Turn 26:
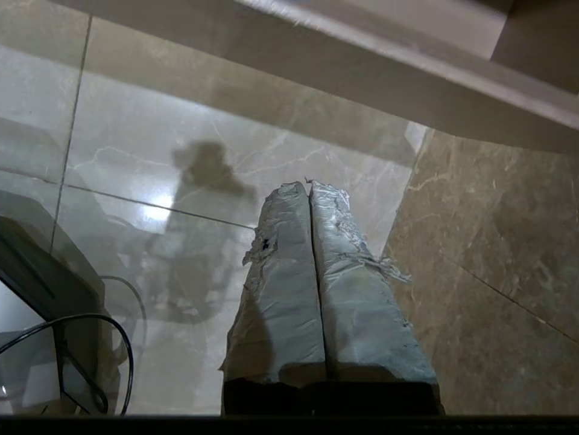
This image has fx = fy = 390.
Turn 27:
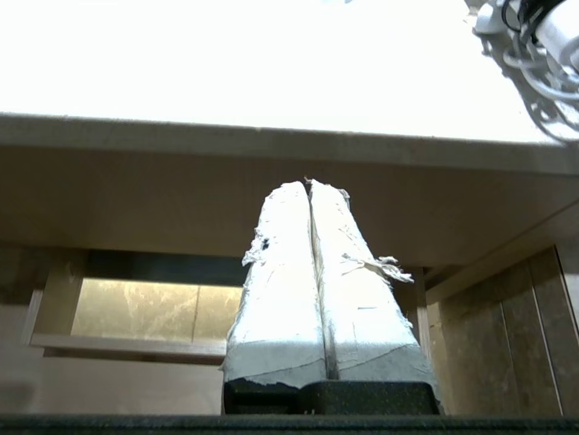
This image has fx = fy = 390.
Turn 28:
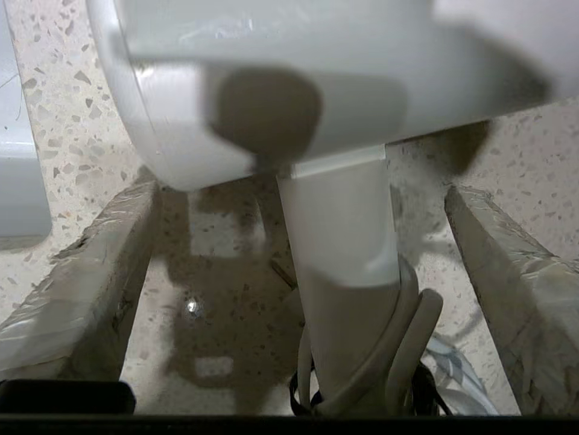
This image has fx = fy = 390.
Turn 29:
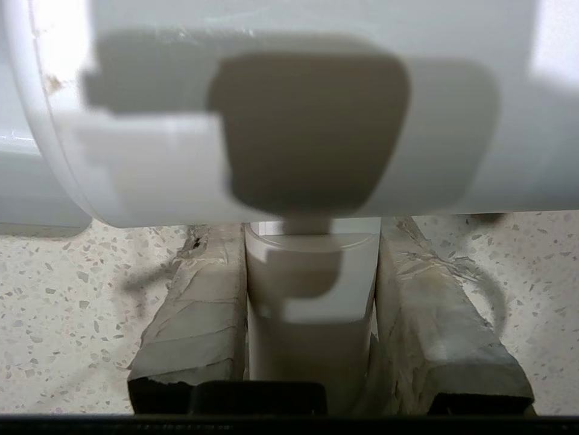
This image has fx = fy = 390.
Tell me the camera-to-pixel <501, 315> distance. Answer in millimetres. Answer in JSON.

{"result_mm": 210}

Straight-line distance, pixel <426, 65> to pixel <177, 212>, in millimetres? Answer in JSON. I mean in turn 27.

{"result_mm": 290}

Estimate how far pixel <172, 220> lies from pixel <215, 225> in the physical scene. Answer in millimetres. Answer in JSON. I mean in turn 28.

{"result_mm": 19}

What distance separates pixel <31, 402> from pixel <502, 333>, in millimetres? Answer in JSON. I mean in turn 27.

{"result_mm": 791}

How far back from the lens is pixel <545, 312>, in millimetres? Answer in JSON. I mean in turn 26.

{"result_mm": 409}

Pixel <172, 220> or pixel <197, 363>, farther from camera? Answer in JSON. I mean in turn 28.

{"result": "pixel <197, 363>"}

